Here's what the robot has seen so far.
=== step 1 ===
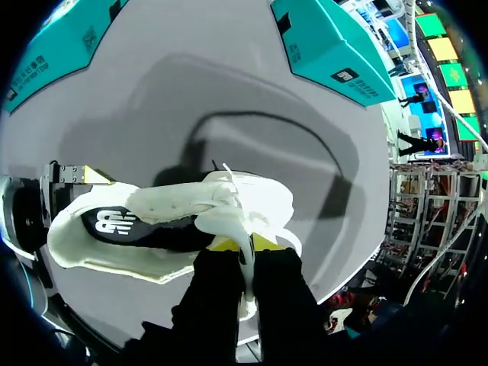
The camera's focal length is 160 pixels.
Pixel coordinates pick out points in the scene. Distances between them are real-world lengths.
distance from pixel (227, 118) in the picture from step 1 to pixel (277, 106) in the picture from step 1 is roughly ninety-eight millimetres
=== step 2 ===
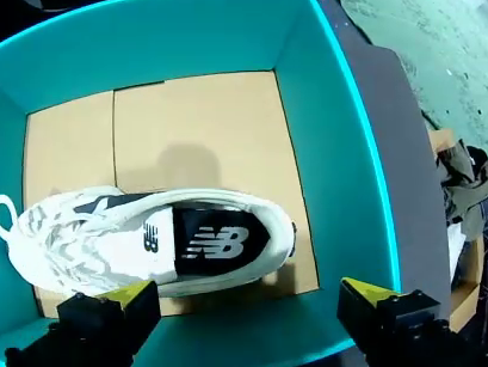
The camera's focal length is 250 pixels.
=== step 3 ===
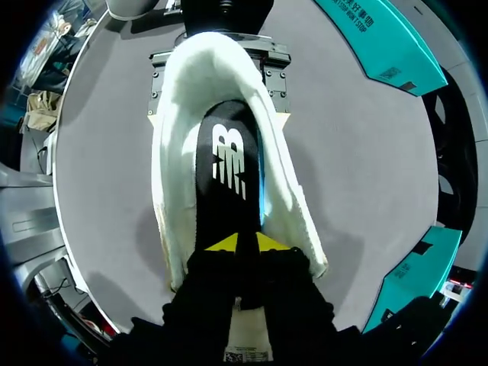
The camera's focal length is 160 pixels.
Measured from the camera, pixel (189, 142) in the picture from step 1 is two hundred five millimetres away.
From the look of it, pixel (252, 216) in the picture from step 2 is two hundred twenty-seven millimetres from the camera.
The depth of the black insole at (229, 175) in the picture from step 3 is one hundred twenty-six millimetres.
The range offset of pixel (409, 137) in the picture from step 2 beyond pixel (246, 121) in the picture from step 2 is fifty-two millimetres.
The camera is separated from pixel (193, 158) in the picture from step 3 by one hundred twenty-seven millimetres.
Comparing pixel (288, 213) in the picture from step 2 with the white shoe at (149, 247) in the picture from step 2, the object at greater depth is pixel (288, 213) in the picture from step 2.
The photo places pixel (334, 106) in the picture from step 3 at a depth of one hundred eighty-five millimetres.
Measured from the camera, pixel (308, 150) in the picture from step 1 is two hundred ninety-three millimetres away.
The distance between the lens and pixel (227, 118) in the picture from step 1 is two hundred twenty-seven millimetres.
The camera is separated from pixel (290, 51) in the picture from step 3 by one hundred eighty-one millimetres.
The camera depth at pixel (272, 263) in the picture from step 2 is one hundred fifty-five millimetres.
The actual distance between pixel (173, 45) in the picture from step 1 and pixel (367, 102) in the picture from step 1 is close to five hundred forty-six millimetres.
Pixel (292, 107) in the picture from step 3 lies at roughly one hundred seventy-nine millimetres from the camera.
